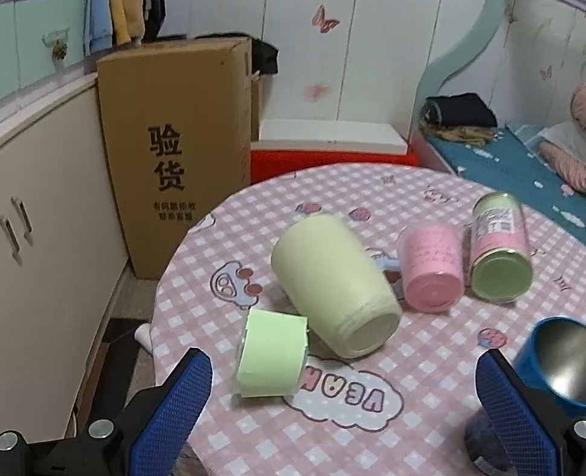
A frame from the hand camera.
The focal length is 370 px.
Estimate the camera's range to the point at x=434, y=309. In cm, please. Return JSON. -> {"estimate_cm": 32.6}
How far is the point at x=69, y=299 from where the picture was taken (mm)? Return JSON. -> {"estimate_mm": 906}
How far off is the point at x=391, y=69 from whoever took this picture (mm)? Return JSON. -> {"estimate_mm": 1612}
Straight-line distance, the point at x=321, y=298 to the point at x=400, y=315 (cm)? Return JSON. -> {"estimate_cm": 6.2}
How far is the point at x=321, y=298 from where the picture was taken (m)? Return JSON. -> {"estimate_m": 0.271}
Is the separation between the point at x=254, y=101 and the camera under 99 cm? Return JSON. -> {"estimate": false}
